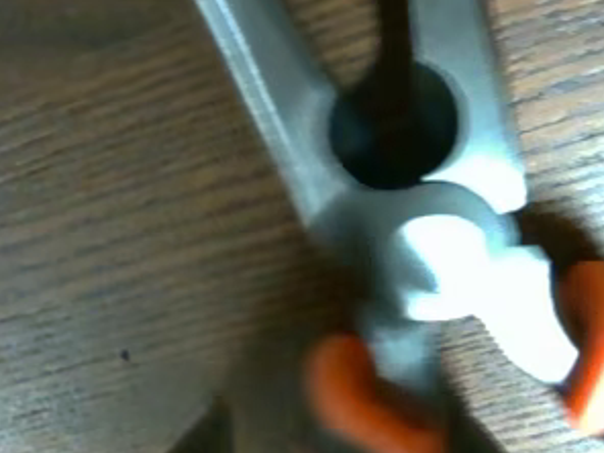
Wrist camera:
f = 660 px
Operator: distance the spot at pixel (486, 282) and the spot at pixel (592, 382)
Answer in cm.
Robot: 1.8 cm
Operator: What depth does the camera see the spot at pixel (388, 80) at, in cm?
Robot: 7.6 cm
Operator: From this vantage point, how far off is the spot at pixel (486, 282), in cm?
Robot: 7.5 cm
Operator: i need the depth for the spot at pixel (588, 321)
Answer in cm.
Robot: 7.7 cm
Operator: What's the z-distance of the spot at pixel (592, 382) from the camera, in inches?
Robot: 3.0 in
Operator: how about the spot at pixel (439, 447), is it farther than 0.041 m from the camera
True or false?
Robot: true
